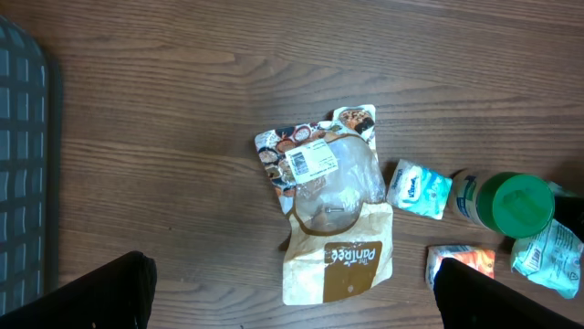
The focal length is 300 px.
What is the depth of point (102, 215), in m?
0.359
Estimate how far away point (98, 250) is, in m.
0.361
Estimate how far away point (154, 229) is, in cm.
36.2
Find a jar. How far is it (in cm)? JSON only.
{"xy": [504, 200], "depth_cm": 29.4}
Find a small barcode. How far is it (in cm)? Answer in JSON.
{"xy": [301, 168], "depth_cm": 31.6}
